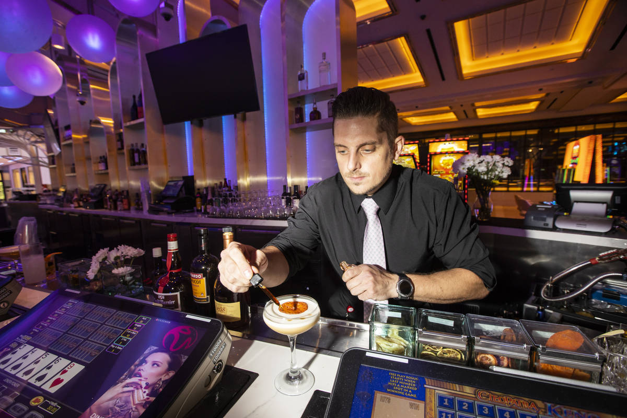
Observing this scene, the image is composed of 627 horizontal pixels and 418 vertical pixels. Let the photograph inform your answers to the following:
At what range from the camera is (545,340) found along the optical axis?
2.29 ft

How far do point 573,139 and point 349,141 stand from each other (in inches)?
464

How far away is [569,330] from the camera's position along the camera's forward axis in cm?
73

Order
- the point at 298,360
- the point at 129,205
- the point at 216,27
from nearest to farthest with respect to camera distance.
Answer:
1. the point at 298,360
2. the point at 216,27
3. the point at 129,205

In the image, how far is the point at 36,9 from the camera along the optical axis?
2477 mm

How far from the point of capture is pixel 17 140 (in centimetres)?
851

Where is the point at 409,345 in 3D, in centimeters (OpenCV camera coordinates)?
(27, 38, 76)

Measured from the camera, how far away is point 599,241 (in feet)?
6.66

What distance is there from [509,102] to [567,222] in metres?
7.51

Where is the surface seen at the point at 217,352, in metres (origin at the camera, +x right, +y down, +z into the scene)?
(-0.25, 0.38, 0.72)

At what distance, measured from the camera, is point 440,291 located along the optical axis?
3.90 feet

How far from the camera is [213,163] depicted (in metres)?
4.29

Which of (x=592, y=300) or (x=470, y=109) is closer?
(x=592, y=300)

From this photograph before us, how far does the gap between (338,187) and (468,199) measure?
7.73 feet

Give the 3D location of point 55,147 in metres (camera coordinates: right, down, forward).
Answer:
(-6.75, -1.61, 7.18)

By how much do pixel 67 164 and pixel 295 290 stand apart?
24.4 feet

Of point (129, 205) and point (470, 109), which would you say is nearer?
point (129, 205)

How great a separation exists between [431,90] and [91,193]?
27.0 feet

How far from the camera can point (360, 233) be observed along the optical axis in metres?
1.57

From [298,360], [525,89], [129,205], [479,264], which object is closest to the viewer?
[298,360]

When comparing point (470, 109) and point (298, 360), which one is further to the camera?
point (470, 109)

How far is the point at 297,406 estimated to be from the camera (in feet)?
2.31

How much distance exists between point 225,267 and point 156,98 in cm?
436
